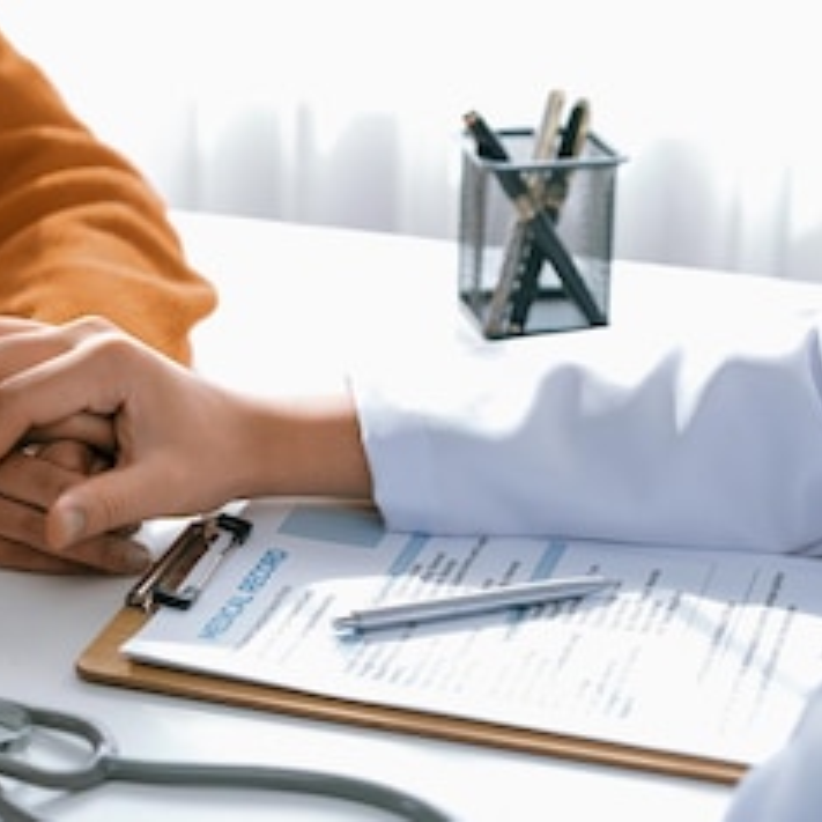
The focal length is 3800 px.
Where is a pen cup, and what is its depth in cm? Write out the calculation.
Location: (535, 237)
Edges: (521, 334), (532, 133)
Apparent size = √((532 - 521)² + (334 - 133)²) = 201 px
Real size ≈ 8.8 cm
Depth = focal length × real size / apparent size = 3800 × 8.8 / 201 = 166.4 cm
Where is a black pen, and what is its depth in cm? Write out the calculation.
Location: (553, 206)
Edges: (515, 331), (584, 98)
Apparent size = √((584 - 515)² + (331 - 98)²) = 243 px
Real size ≈ 10.6 cm
Depth = focal length × real size / apparent size = 3800 × 10.6 / 243 = 165.8 cm
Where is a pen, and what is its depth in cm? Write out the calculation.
Location: (473, 601)
Edges: (334, 626), (615, 580)
Apparent size = √((615 - 334)² + (626 - 580)²) = 285 px
Real size ≈ 10.4 cm
Depth = focal length × real size / apparent size = 3800 × 10.4 / 285 = 138.7 cm
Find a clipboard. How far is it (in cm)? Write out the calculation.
Location: (327, 709)
Edges: (119, 612), (737, 778)
Apparent size = √((737 - 119)² + (778 - 612)²) = 640 px
Real size ≈ 24.0 cm
Depth = focal length × real size / apparent size = 3800 × 24.0 / 640 = 142.5 cm
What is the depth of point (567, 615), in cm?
138.4
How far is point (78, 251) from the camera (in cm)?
170.4
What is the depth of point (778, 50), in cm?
224.2
